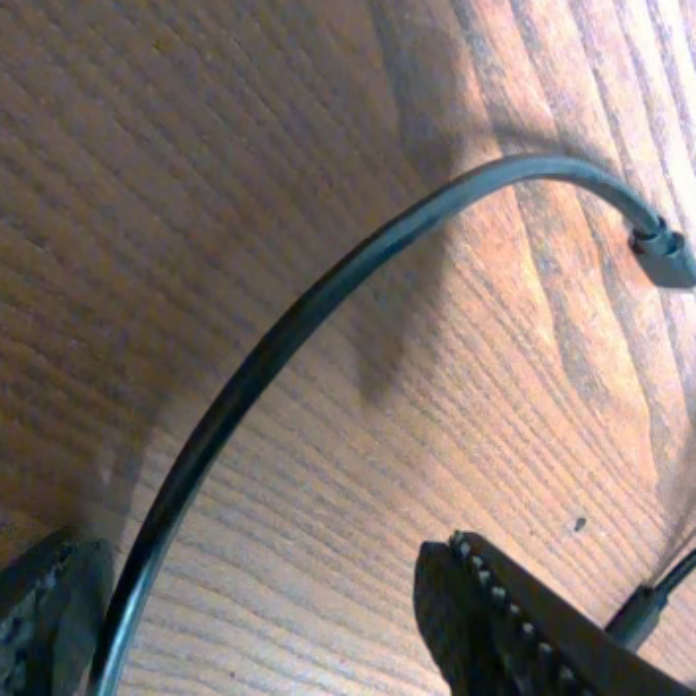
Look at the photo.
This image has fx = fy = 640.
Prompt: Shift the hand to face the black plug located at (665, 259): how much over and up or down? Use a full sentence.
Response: Relative to where the gripper currently aims, the black plug located at (665, 259) lies 9.9 centimetres to the right and 2.2 centimetres up.

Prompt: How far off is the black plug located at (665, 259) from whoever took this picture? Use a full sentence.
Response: Looking through the camera, the black plug located at (665, 259) is about 15.6 centimetres away.

